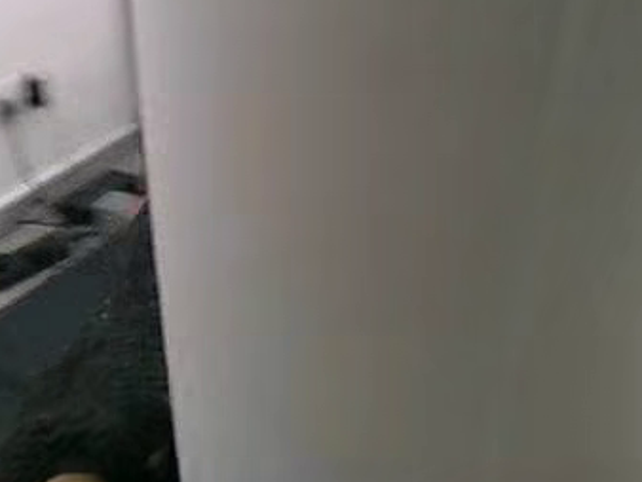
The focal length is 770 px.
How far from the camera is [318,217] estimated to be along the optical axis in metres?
0.051

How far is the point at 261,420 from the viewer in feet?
0.203

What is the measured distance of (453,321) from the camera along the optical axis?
52mm

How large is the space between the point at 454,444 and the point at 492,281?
0.046 ft

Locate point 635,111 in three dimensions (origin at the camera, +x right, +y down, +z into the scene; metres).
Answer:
(0.018, -0.008, 0.045)

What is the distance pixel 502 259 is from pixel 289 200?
1.4cm

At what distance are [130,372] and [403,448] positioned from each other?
0.027 metres

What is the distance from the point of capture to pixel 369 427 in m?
0.058

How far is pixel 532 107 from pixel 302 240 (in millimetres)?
17

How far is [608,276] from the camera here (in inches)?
1.98

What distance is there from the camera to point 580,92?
0.045 m

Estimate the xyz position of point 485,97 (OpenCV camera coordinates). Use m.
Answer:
(0.010, -0.009, 0.045)

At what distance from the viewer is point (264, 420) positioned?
0.061 m

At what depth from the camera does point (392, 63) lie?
0.045m

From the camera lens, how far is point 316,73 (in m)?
0.047

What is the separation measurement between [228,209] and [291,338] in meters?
0.010

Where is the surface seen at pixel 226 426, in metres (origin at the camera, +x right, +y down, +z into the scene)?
(-0.008, 0.015, 0.064)

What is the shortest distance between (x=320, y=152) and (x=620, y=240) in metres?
0.020
